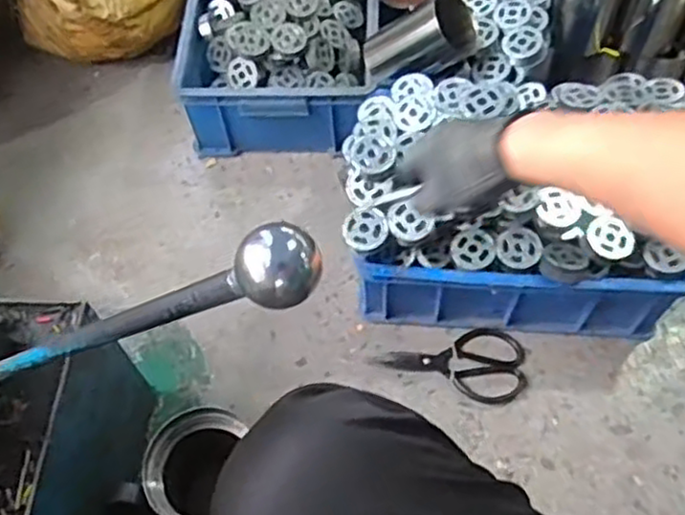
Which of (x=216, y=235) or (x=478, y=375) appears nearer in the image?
(x=478, y=375)

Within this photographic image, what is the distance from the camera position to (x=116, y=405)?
77.3 cm

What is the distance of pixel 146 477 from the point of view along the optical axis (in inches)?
28.00

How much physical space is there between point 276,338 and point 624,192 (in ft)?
1.971

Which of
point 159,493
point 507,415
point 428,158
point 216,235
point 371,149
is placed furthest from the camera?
point 216,235

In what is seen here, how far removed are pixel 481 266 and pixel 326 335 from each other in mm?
245

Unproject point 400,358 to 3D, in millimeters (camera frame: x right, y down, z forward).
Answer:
(76, 133, 937)

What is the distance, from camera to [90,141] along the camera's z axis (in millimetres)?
1194

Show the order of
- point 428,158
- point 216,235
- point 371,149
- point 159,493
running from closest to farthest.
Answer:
point 428,158 < point 159,493 < point 371,149 < point 216,235

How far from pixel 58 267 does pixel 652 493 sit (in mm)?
869

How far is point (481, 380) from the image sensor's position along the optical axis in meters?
0.923

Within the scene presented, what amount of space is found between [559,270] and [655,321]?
0.210 m

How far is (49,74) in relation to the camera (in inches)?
49.59

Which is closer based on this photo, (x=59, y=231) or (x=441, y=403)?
(x=441, y=403)

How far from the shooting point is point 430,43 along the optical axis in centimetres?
92.9

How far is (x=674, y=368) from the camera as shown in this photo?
93.8 centimetres

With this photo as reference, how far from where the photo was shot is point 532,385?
3.038 ft

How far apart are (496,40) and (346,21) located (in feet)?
0.894

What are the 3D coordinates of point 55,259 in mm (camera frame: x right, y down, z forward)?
(-441, 3, 1070)

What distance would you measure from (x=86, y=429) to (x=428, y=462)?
44.1 cm

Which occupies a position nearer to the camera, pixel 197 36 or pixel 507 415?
pixel 507 415

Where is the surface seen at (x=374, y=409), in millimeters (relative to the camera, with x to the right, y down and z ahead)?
(18, 87, 405)

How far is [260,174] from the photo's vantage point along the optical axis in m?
1.123
